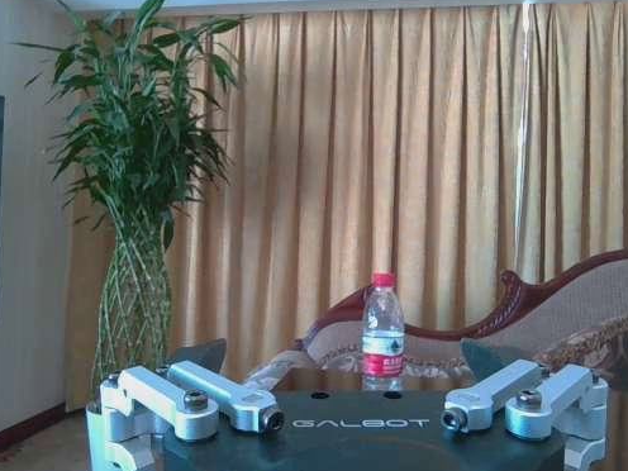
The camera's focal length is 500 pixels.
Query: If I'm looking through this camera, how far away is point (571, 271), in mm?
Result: approximately 2022 mm
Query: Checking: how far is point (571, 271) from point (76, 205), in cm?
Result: approximately 261.7 cm
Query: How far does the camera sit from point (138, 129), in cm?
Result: approximately 204.7 cm
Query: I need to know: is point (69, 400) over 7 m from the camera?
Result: nope
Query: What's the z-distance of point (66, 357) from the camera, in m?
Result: approximately 2.914 m
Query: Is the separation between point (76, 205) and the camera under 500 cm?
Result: yep
